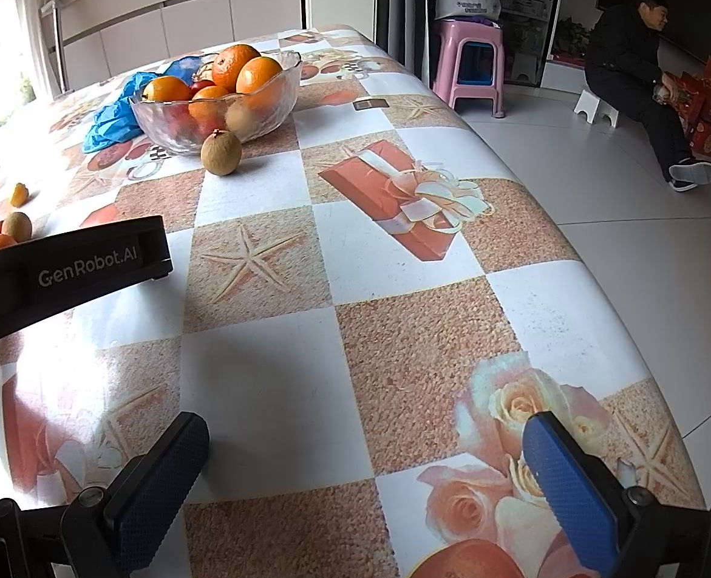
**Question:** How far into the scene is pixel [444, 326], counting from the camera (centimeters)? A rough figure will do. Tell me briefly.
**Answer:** From where the picture was taken, pixel [444, 326] is about 14 centimetres away.

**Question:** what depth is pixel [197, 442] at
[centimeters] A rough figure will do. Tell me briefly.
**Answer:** Pixel [197, 442] is at a depth of 10 centimetres.

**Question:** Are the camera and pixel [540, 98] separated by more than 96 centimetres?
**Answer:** Yes.

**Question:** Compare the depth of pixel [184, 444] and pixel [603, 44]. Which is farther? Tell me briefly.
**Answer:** Of pixel [184, 444] and pixel [603, 44], the one farther from the camera is pixel [603, 44].

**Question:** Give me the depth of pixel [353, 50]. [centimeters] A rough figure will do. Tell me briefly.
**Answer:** The range from the camera to pixel [353, 50] is 39 centimetres.

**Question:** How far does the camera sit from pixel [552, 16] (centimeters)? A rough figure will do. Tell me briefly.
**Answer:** From the lens, pixel [552, 16] is about 148 centimetres away.

